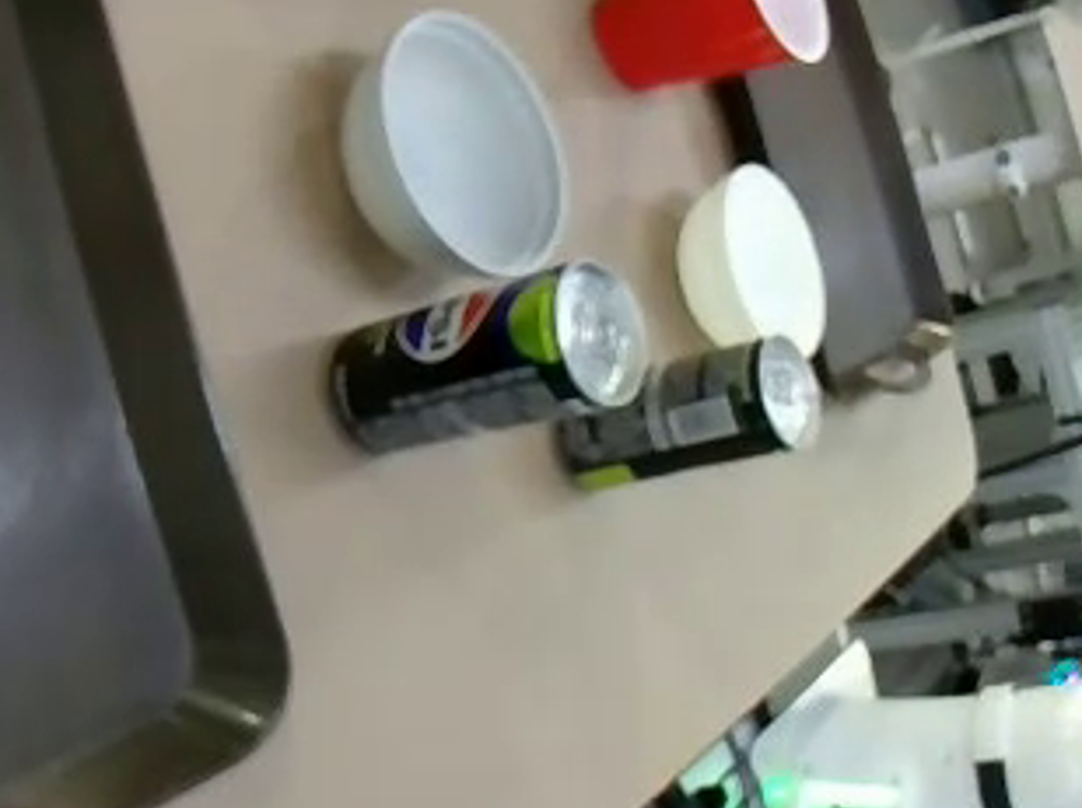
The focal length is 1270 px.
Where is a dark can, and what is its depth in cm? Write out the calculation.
Position in the image: (551, 344)
Opposite edges: (474, 292), (502, 425)
Size in the image = √((502 - 474)² + (425 - 292)²) = 136 px
Physical size ≈ 5.1 cm
Distance = focal length × physical size / size in the image = 1270 × 5.1 / 136 = 47.6 cm
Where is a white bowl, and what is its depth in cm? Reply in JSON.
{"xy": [456, 176], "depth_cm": 57.0}
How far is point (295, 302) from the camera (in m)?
0.526
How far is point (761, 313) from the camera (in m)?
0.754
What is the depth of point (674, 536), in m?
0.737
